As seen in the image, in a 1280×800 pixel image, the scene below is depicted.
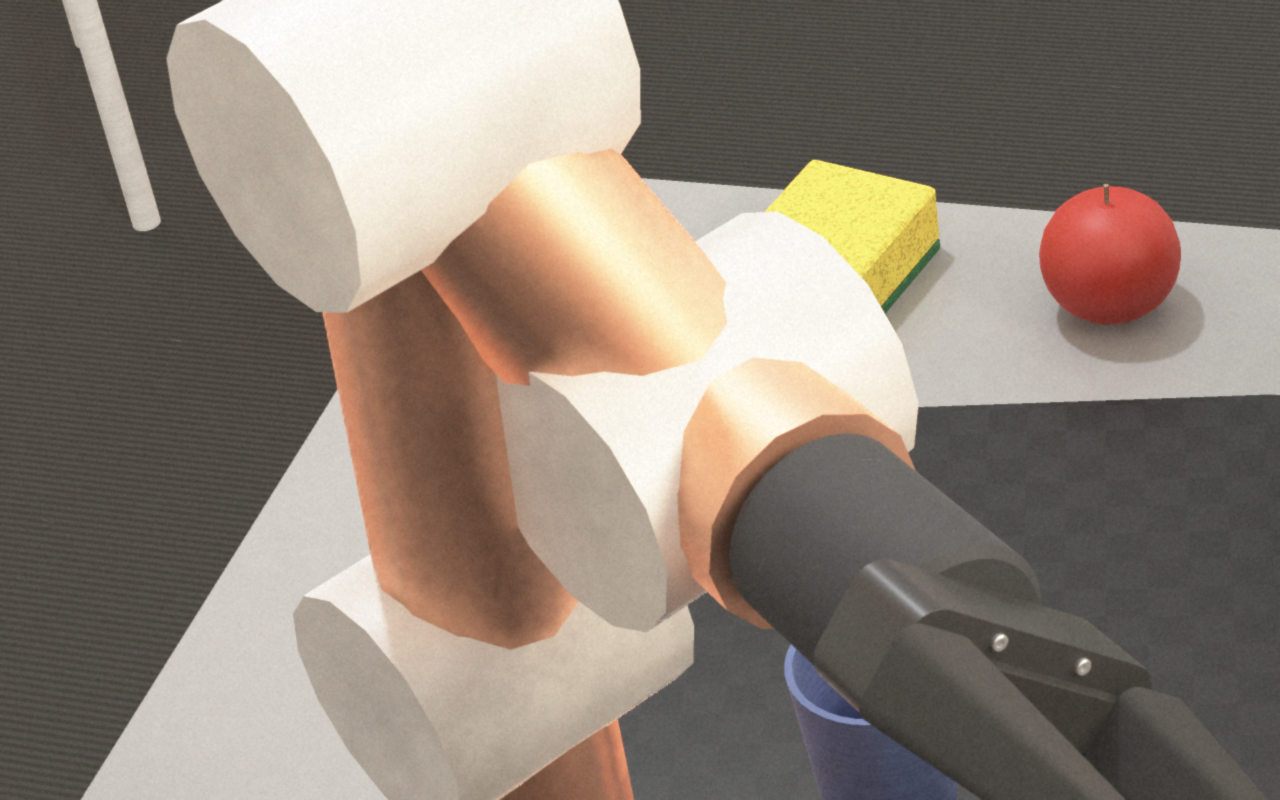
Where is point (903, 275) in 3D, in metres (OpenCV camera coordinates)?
(0.129, -0.061, 1.500)

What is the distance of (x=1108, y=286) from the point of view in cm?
142.7

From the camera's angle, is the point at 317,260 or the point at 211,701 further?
the point at 211,701

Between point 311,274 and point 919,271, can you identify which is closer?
point 311,274

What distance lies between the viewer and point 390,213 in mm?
853

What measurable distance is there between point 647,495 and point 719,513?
0.02 meters

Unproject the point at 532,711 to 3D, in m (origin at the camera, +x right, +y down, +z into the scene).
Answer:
(-0.036, 0.104, 1.020)

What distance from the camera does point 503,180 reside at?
87.9cm

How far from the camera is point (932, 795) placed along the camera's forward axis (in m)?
1.17

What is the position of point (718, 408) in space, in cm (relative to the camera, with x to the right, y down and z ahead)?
(2.3, 0.3, 90.5)

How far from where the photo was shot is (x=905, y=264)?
4.917 feet

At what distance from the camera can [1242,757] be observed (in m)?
1.23

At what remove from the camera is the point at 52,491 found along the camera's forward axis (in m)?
2.74

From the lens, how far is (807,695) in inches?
46.55

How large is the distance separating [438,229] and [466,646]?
0.617 feet

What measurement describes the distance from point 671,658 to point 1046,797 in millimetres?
316

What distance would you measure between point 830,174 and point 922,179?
141.7 centimetres

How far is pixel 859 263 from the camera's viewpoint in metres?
1.47

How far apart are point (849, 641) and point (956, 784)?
1.277 ft

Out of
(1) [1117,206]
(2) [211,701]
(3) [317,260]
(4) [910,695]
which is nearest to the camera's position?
(4) [910,695]

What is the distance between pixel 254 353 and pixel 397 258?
6.618 feet

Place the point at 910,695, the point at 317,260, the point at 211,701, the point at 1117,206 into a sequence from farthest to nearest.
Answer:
1. the point at 1117,206
2. the point at 211,701
3. the point at 317,260
4. the point at 910,695

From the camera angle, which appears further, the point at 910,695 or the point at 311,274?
the point at 311,274
